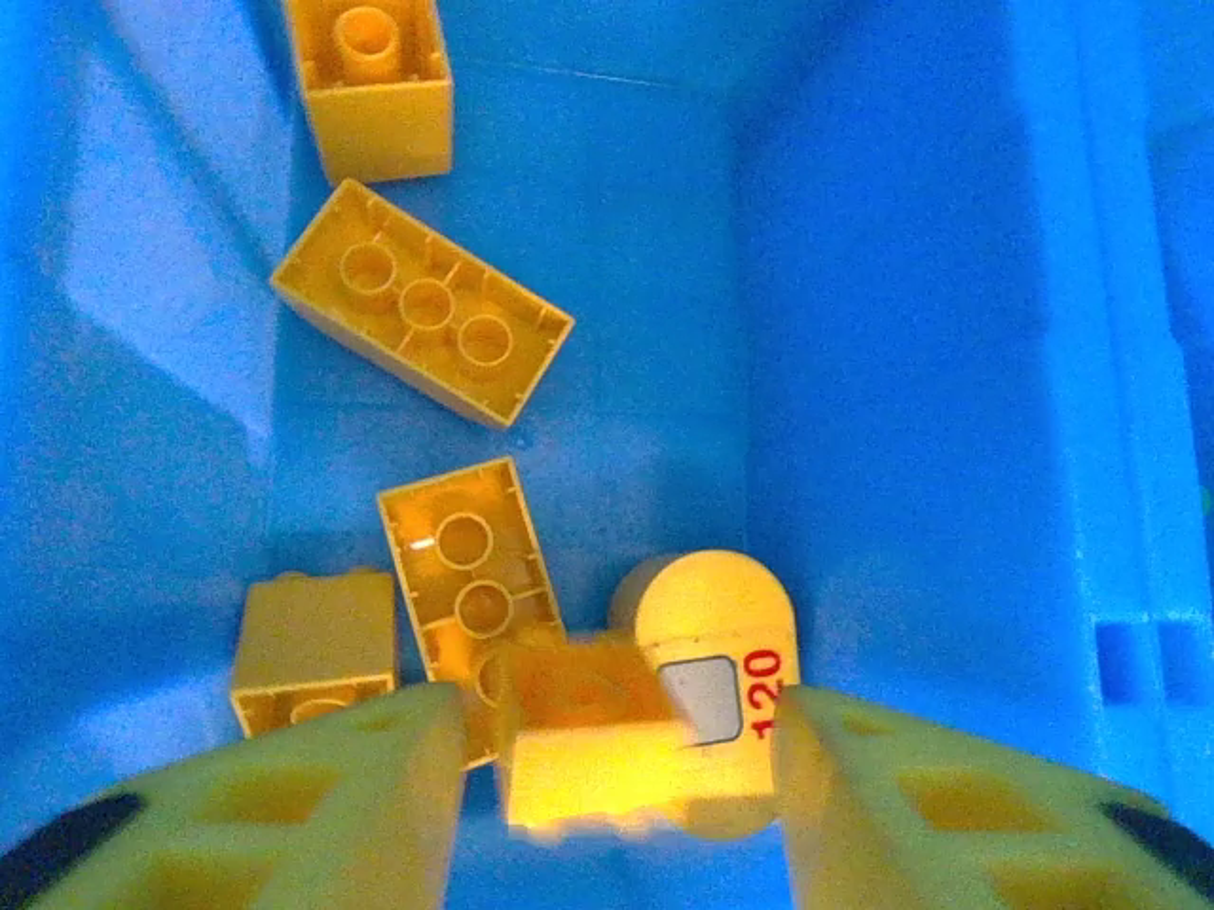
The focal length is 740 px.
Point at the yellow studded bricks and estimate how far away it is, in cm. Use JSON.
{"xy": [422, 327], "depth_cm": 17.4}
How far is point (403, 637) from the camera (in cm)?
17.1
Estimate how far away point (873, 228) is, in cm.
15.1
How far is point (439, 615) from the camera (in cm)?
16.5
